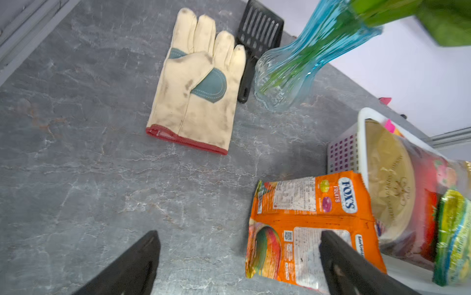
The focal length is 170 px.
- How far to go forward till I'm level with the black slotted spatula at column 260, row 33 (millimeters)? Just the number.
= 378
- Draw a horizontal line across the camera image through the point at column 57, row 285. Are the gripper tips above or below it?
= Above
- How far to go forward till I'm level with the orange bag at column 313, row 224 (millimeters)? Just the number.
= 75
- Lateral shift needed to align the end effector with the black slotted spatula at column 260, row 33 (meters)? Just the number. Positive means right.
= 0.051
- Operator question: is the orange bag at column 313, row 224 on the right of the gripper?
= Yes
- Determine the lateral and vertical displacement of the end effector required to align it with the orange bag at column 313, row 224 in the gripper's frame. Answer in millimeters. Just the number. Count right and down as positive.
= [91, 82]
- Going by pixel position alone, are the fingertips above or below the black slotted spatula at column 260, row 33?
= Below
